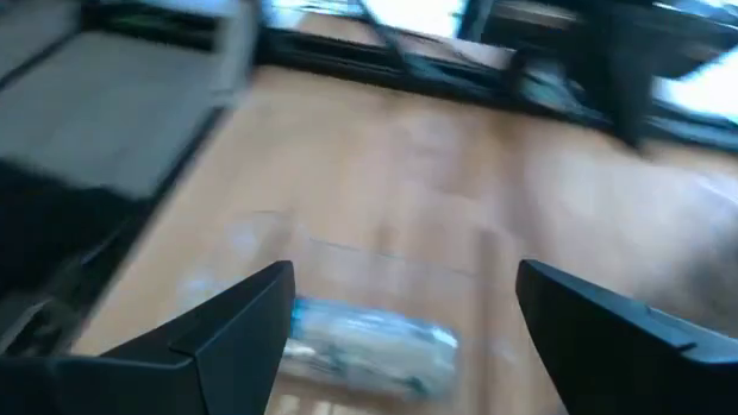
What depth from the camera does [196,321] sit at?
0.07 meters

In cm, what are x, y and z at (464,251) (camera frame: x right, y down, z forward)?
(9.7, 4.4, 38.8)

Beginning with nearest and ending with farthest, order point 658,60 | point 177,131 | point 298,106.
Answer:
point 658,60 < point 177,131 < point 298,106

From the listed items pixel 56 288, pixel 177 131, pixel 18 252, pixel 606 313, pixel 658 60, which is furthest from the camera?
pixel 177 131

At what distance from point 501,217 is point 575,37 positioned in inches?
8.64

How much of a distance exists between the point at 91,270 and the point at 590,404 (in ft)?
1.25

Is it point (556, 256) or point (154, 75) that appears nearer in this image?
point (556, 256)

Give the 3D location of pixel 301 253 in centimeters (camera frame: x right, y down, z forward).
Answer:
(-6.3, 4.4, 36.6)

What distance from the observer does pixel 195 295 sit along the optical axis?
33.0 centimetres

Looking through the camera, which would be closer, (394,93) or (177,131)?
(177,131)

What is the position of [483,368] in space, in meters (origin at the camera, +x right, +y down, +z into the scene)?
(0.095, 0.133, 0.316)

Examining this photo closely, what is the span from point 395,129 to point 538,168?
186mm

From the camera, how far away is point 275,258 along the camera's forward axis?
1.182 feet

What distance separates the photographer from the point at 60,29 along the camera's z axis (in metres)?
0.56

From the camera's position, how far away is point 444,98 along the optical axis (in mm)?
549

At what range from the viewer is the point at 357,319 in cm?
27.0

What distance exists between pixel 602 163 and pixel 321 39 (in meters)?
0.43

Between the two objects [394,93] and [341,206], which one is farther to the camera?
[394,93]

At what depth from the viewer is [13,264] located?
0.33 meters

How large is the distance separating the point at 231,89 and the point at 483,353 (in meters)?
0.43

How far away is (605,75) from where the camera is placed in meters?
0.23

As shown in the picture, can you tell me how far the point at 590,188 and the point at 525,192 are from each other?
0.09 meters

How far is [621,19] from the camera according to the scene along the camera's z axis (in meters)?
0.22
